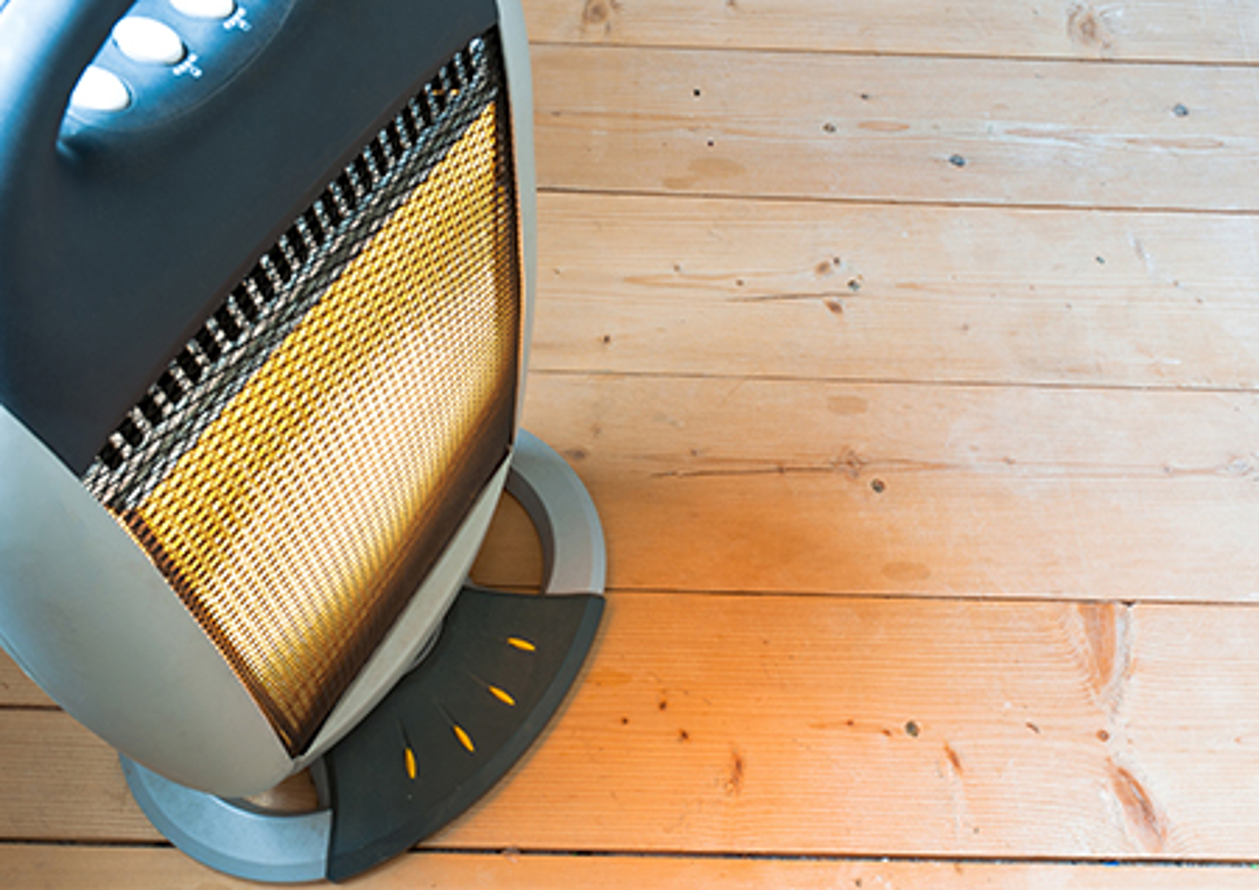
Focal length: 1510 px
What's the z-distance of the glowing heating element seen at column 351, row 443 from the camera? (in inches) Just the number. 31.3
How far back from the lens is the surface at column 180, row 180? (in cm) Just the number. 63.8
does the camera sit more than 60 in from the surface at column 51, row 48 Nope.
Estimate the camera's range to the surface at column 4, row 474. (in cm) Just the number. 62.1
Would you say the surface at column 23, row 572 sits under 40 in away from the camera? Yep.
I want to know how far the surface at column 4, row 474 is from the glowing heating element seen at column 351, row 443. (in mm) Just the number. 206
